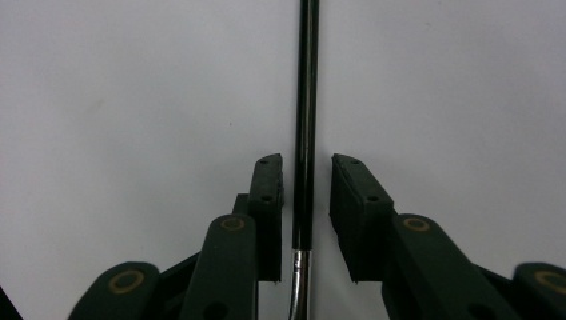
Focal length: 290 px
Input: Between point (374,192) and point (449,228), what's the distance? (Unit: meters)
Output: 0.061 m
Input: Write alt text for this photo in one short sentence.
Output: A thin black rod with a shiny silver end lies on a pale surface between two black gripper jaws.
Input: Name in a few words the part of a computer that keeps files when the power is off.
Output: The storage drive
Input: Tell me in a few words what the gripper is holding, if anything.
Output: Nothing yet
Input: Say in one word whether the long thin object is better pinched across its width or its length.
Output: Width
